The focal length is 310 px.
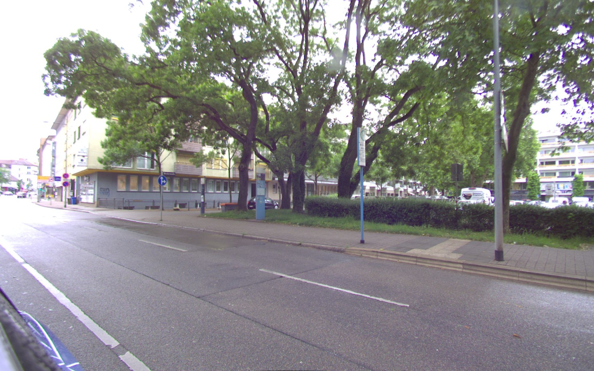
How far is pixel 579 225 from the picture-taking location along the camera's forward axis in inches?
404

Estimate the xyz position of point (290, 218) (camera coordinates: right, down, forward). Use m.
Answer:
(-0.07, 1.68, 15.80)

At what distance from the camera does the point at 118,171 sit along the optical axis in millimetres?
32495

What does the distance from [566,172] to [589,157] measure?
563 cm

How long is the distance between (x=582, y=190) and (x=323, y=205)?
264ft

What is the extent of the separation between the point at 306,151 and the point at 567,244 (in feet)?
42.6

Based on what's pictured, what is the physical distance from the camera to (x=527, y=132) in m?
47.0

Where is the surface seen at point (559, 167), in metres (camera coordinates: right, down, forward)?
(68.06, -4.13, 78.71)

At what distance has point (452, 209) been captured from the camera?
518 inches

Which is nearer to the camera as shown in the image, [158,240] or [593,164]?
[158,240]

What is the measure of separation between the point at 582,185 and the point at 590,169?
41.2 ft

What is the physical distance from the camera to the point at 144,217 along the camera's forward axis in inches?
838

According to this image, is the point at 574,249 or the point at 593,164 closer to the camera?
the point at 574,249

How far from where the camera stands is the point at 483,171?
165 feet

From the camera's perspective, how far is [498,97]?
697 cm

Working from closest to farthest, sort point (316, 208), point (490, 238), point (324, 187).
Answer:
point (490, 238), point (316, 208), point (324, 187)

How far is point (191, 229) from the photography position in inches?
559

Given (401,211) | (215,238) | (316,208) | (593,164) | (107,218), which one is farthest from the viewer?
(593,164)

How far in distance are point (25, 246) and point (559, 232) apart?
54.8 feet

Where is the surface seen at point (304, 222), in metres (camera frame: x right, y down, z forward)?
(0.57, 1.71, 14.32)

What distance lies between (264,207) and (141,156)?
55.6 feet

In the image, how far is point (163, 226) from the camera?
1587 cm

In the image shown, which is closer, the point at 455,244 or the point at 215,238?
the point at 455,244
